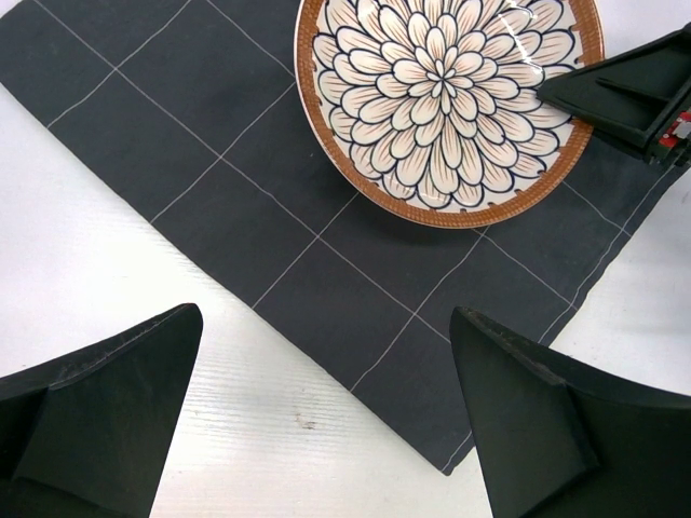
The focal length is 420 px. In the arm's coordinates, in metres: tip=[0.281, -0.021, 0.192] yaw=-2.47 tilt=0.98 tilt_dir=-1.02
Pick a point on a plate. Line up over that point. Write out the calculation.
Plate: at (443, 97)
Going straight down, the gripper lands at: (293, 308)
Offset right in the image ~ 0.097 m
Offset up in the image ~ 0.146 m
Image right, in the arm's axes = (cos(yaw), sin(yaw)) = (cos(-2.47), sin(-2.47)) = (-0.783, -0.622)
Image up, in the arm's axes = (-sin(yaw), cos(yaw)) = (0.622, -0.783)
Move = offset right * image right + offset up * image up = 0.097 * (-0.783, -0.622) + 0.146 * (0.622, -0.783) = (0.015, -0.175) m
Target = tip + move = (0.281, -0.021) + (0.015, -0.175) = (0.296, -0.196) m
Distance to move = sqrt(0.015**2 + (-0.175)**2) = 0.176 m
Lined up before moving (within 0.02 m)? 0.176 >= 0.02, so no
